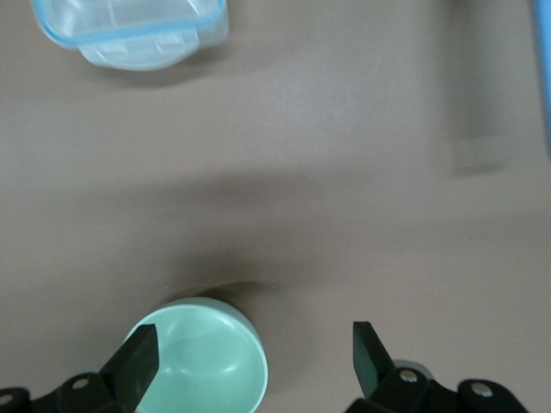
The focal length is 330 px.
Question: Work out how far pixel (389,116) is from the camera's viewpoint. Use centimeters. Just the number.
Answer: 29.7

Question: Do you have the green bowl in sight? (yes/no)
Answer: Yes.

